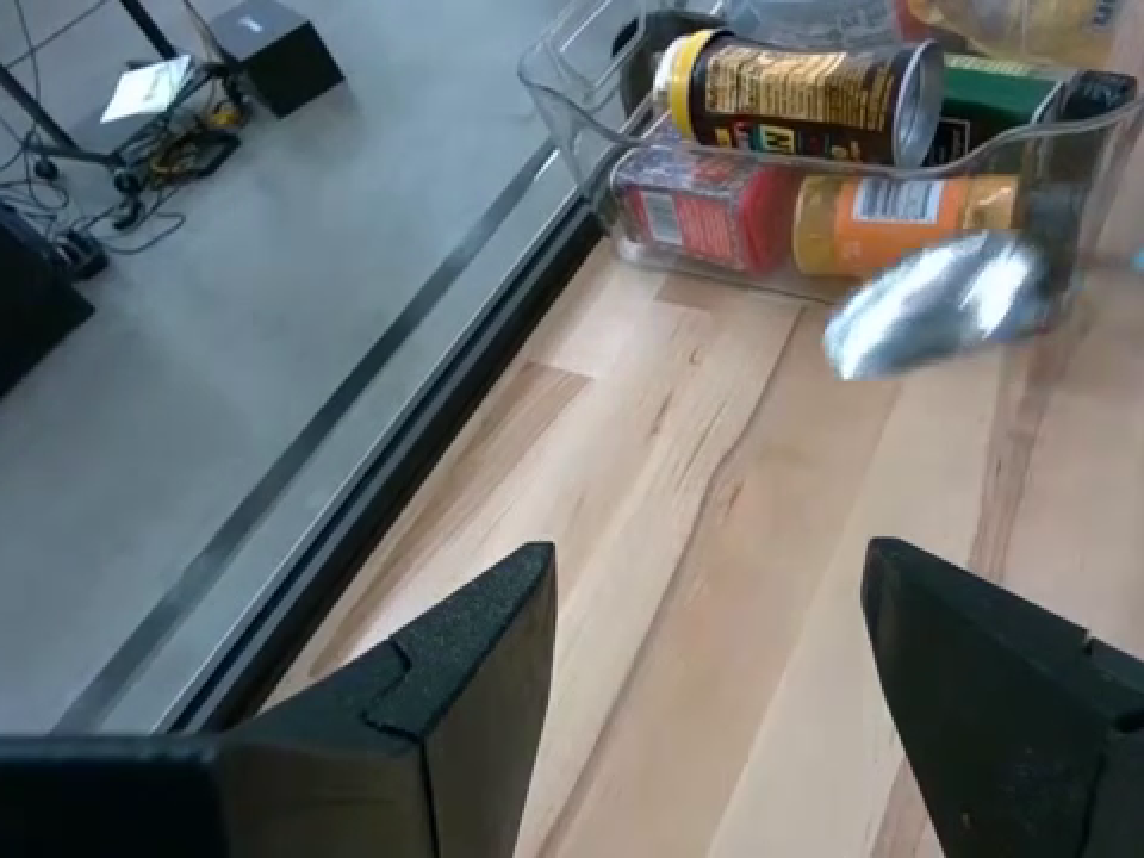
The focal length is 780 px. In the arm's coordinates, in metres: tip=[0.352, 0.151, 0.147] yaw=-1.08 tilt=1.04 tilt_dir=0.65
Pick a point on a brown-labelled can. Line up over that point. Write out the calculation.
Brown-labelled can: pixel (842, 106)
Where the gripper would land: (815, 824)
Offset right in the image ≈ 0.051 m
Offset up in the image ≈ 0.237 m
Image right, in the arm's axes = (cos(yaw), sin(yaw)) = (cos(-1.08), sin(-1.08)) = (0.471, -0.882)
Image up, in the arm's axes = (-sin(yaw), cos(yaw)) = (0.882, 0.471)
Move = offset right × image right + offset up × image up = 0.051 × (0.471, -0.882) + 0.237 × (0.882, 0.471) = (0.233, 0.067) m
Goal = tip + move = (0.352, 0.151) + (0.233, 0.067) = (0.585, 0.218) m
Distance to move = √(0.233² + 0.067²) = 0.242 m
Lined up to begin with (within 0.02 m)? 0.242 ≥ 0.02, so no
